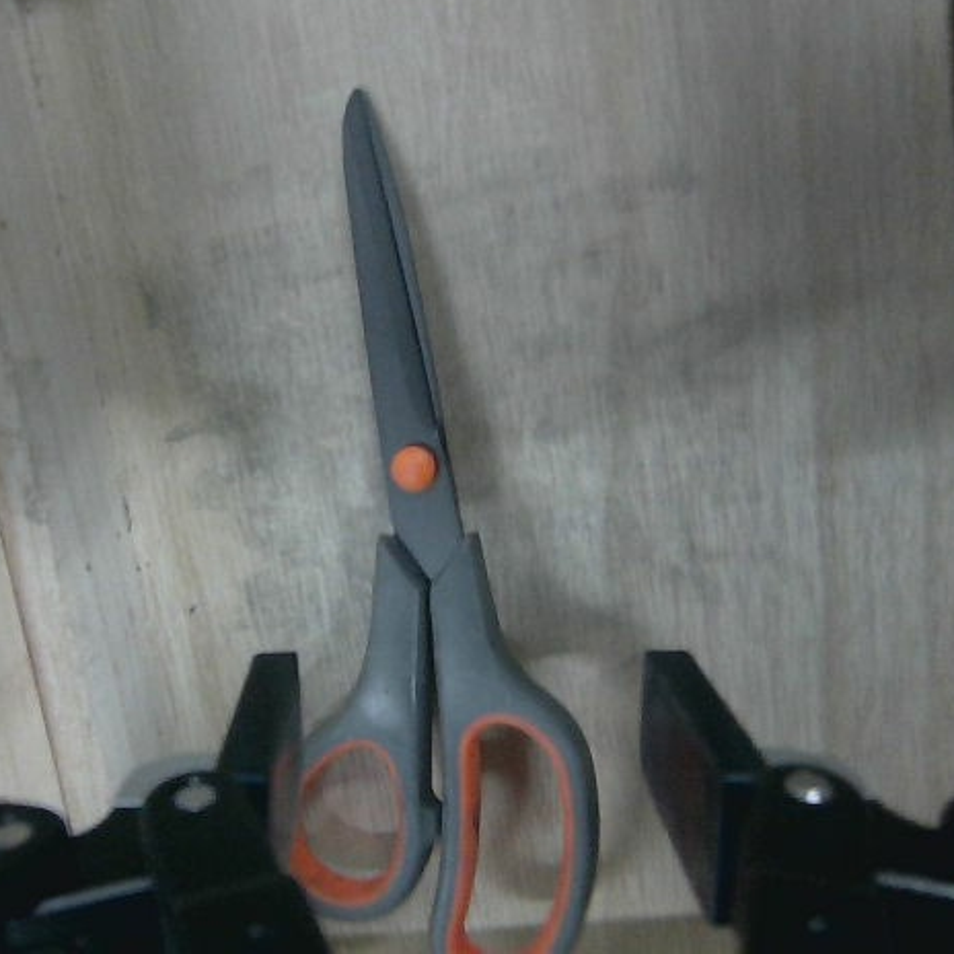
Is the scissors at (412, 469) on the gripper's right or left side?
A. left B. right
A.
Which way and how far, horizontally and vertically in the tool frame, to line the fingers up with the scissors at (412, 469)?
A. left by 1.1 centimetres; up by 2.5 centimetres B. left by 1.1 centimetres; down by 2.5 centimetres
A.
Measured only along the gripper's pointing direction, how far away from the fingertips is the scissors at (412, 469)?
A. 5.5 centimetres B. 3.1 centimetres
A.
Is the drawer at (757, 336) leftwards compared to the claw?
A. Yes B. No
B.
